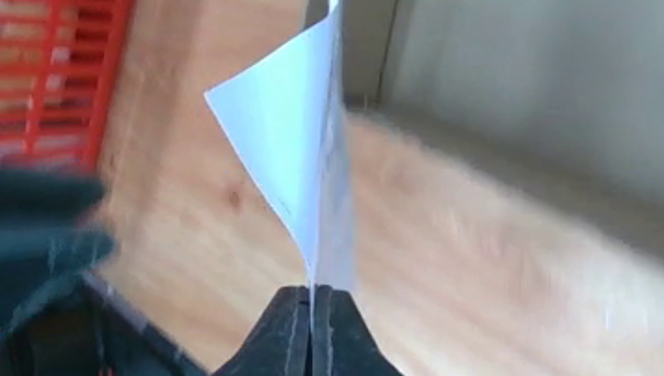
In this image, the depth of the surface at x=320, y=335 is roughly 11 centimeters.
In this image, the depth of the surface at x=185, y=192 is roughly 52 centimeters.
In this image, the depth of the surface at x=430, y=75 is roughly 39 centimeters.
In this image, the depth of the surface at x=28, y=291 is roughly 25 centimeters.
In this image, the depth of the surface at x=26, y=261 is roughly 24 centimeters.
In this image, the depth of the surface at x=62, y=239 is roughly 25 centimeters.
